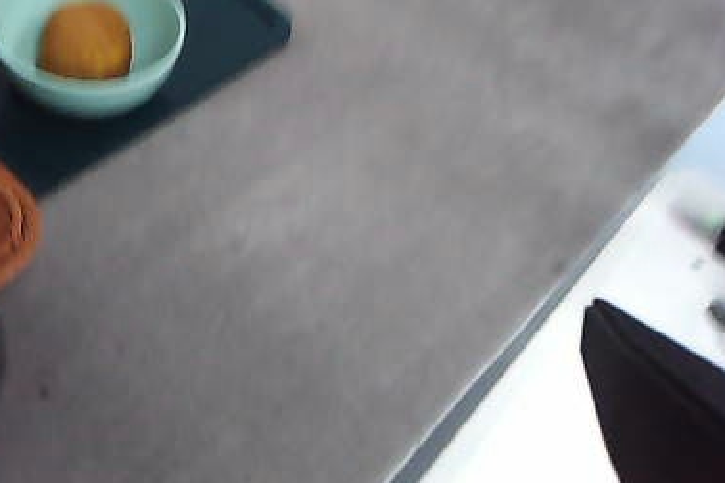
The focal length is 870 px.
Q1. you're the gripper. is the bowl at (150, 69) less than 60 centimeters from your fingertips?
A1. yes

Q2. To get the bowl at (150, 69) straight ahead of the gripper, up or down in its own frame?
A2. down

